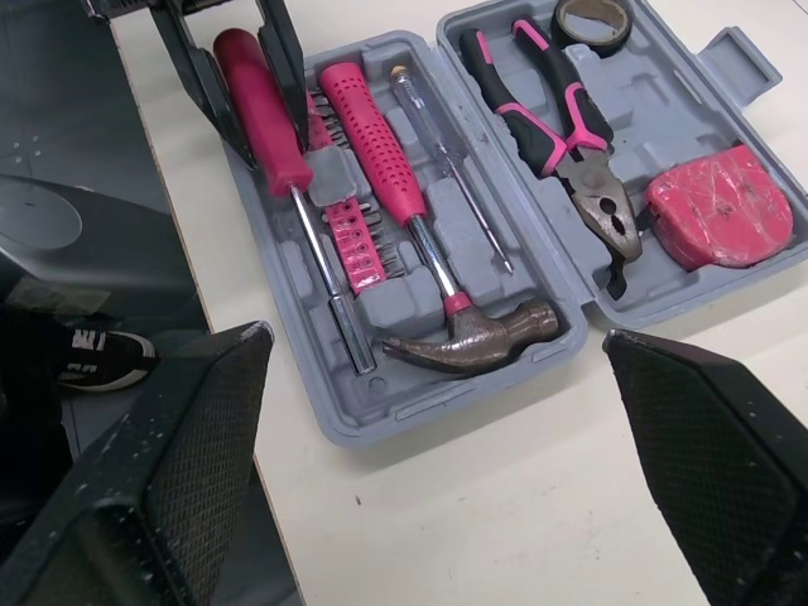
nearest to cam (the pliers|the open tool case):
open tool case
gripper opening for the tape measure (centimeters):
6
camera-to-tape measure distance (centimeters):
23
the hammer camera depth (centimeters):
25
